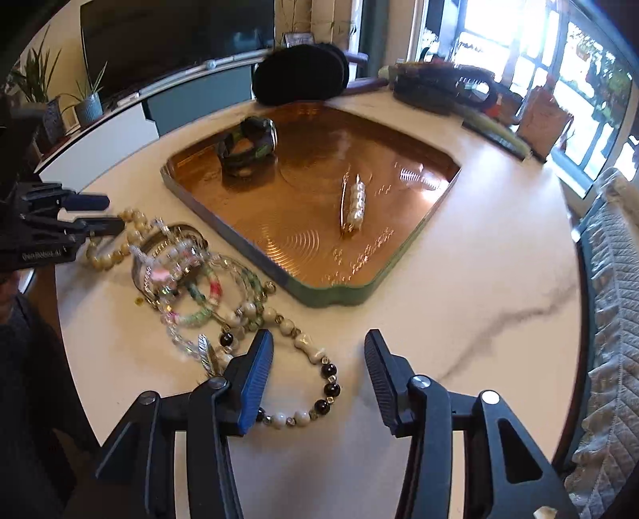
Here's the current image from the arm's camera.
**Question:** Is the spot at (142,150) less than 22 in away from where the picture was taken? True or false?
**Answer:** True

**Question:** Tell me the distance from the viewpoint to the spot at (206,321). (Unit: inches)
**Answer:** 5.4 in.

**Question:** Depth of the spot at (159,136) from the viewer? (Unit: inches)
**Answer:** About 34.1 in.

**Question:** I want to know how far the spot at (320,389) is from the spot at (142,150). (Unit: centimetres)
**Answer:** Roughly 41.2 cm in a straight line.

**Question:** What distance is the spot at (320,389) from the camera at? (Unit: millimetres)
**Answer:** Approximately 118 mm.

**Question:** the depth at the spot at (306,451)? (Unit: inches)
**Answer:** Looks like 3.9 in.

